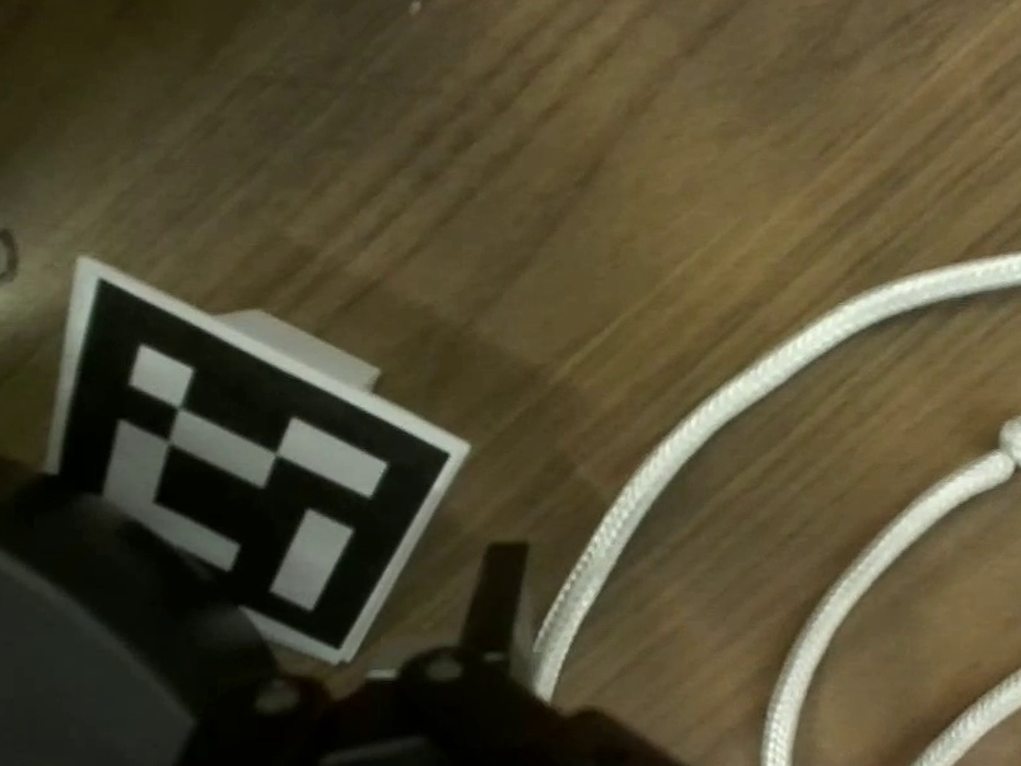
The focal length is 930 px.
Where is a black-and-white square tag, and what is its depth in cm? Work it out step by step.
Location: (223, 428)
Edges: (64, 359), (409, 552)
Span in pixels = sqrt((409 - 64)^2 + (552 - 359)^2) = 395 px
Actual span ≈ 6.6 cm
Depth = focal length * actual span / span in pixels = 930 * 6.6 / 395 = 15.5 cm
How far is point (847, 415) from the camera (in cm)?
19.2
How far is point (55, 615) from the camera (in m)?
0.18
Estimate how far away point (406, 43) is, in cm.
16.8
